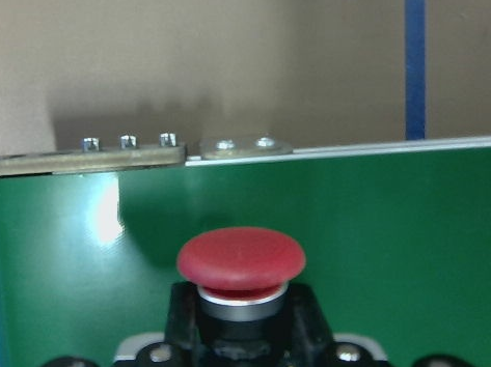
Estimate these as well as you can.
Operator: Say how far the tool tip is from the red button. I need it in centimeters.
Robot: The red button is 2.5 centimetres away.
